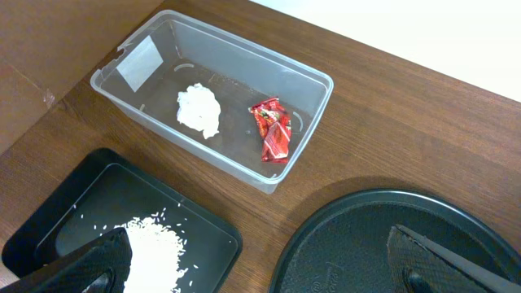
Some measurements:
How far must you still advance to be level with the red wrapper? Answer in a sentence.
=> It's 344 mm.
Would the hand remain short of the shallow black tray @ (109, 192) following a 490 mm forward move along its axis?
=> Nope.
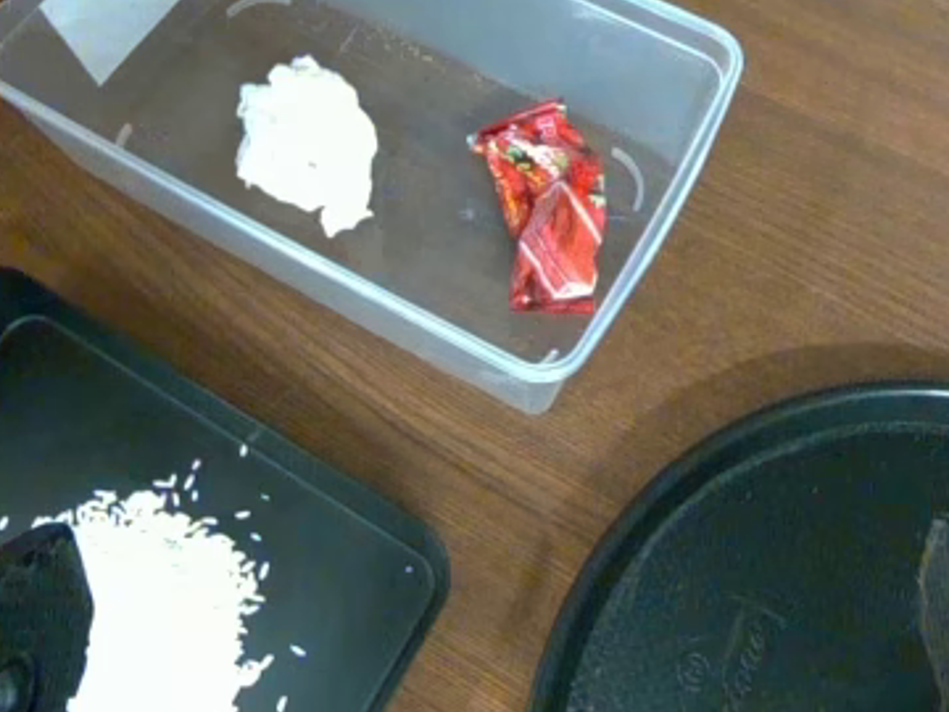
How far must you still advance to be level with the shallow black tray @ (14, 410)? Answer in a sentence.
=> It's 258 mm.
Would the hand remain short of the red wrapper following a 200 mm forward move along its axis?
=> Yep.
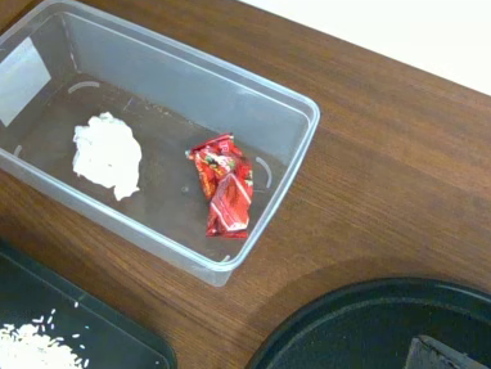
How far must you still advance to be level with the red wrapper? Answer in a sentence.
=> It's 336 mm.
